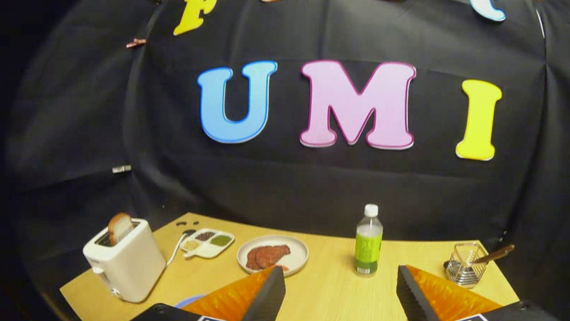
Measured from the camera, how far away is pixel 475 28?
0.453 meters

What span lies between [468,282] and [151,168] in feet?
4.296

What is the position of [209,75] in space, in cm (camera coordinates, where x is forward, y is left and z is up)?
(81.7, 30.9, 37.1)

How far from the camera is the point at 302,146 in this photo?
0.739 metres

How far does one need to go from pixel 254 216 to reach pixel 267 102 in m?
0.474

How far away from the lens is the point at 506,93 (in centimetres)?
46.7

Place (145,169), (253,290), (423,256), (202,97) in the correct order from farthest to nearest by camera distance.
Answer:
(145,169) > (202,97) > (423,256) > (253,290)

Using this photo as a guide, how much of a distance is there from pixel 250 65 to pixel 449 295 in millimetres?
840

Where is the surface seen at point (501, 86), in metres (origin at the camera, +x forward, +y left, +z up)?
(0.470, -0.660, 0.302)

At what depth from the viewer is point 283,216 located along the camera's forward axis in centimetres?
81.8

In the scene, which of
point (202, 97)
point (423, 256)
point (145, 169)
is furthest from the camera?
point (145, 169)

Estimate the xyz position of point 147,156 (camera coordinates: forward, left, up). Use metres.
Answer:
(1.022, 0.698, 0.037)

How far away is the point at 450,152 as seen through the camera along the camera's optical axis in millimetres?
578

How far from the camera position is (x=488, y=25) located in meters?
0.428

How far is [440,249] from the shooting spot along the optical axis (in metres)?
0.518

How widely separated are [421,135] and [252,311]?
68.5cm

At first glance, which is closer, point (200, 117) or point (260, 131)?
point (260, 131)

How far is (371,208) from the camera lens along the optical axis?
446 mm

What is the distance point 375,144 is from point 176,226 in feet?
2.639

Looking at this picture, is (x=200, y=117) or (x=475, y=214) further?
(x=200, y=117)

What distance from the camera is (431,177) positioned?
612 millimetres

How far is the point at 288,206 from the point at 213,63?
0.681 m

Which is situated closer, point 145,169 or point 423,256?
point 423,256
